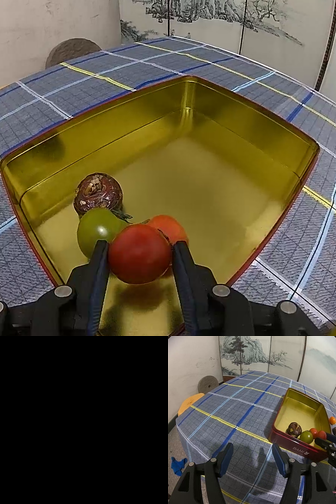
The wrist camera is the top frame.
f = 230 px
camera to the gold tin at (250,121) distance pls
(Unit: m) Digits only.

0.222

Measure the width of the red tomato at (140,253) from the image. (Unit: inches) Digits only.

1.2

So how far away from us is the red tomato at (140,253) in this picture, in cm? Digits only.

10.2

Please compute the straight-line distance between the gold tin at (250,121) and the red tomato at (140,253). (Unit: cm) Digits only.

19.9

